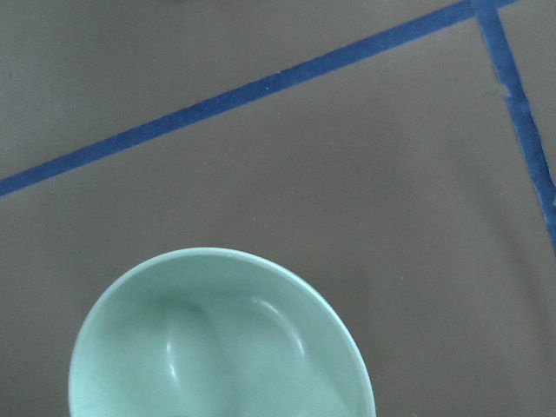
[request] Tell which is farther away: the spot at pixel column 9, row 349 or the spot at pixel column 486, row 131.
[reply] The spot at pixel column 9, row 349
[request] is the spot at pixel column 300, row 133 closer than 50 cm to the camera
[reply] Yes
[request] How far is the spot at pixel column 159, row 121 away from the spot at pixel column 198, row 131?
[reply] Approx. 2.5 cm
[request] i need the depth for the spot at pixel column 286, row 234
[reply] Approx. 22.0 cm
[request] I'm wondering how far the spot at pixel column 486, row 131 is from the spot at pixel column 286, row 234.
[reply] Approx. 11.3 cm
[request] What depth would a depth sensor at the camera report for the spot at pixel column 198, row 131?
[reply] Approx. 22.8 cm
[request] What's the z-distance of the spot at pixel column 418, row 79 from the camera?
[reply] Approx. 20.4 cm
